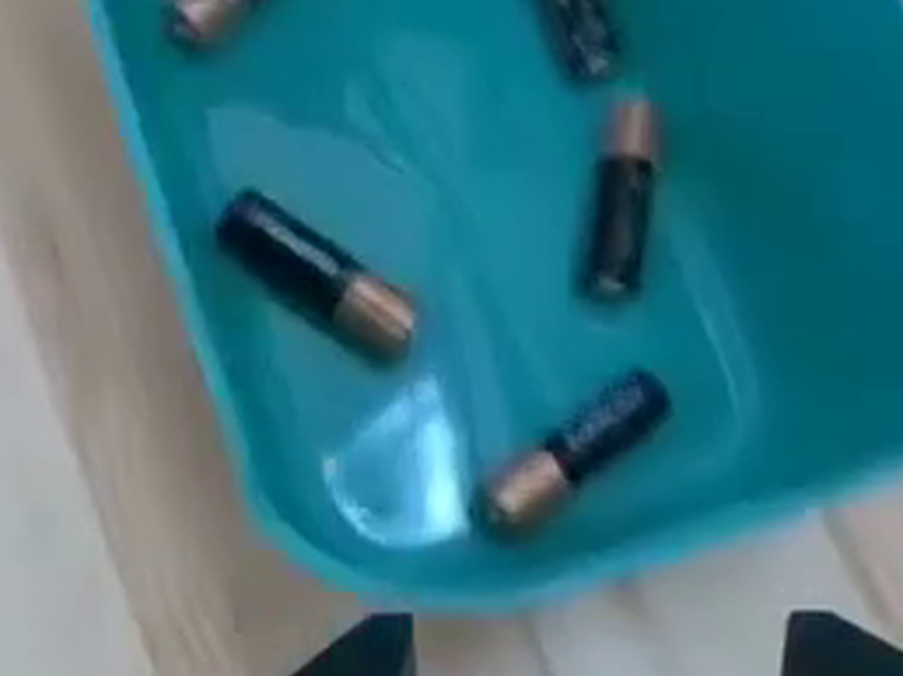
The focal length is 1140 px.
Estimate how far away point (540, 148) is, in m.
0.278
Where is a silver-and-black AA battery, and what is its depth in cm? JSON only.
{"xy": [614, 271], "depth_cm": 26.3}
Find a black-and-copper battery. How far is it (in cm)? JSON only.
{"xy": [628, 411], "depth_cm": 25.0}
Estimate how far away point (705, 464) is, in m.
0.259
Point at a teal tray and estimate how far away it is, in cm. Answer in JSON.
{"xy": [824, 323], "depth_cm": 25.1}
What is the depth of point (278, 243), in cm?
24.7
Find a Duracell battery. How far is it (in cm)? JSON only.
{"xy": [278, 243], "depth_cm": 24.7}
